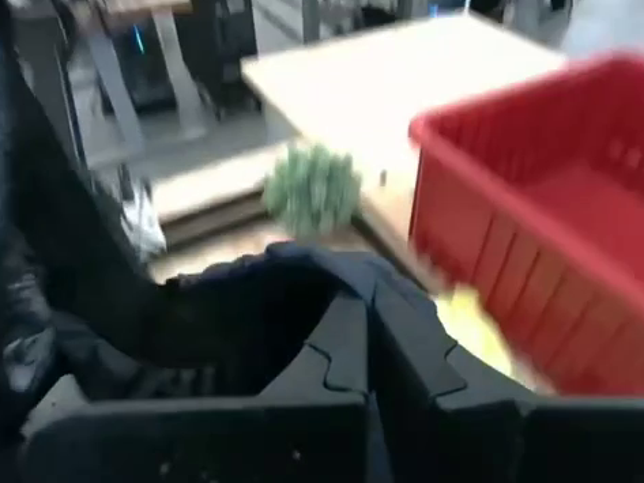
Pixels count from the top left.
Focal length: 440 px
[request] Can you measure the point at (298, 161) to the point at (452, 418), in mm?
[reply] That's roughly 576 millimeters.
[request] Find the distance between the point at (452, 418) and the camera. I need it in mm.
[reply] Its depth is about 56 millimeters.
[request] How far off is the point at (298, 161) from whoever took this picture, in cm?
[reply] 61 centimeters.
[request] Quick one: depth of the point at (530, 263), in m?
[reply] Looks like 0.46 meters.
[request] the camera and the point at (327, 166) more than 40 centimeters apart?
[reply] yes
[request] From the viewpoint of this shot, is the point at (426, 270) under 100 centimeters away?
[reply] yes
